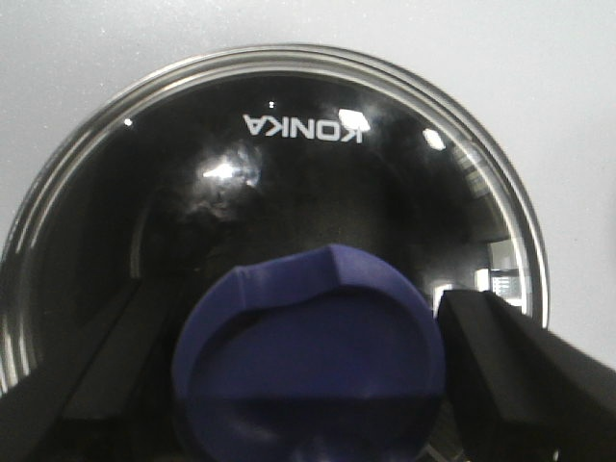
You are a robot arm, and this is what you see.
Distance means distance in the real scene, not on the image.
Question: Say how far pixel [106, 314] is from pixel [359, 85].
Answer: 94 mm

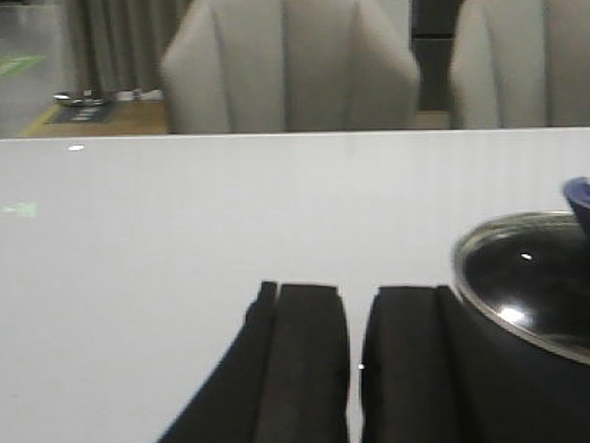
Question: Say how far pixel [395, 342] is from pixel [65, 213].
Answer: 635 mm

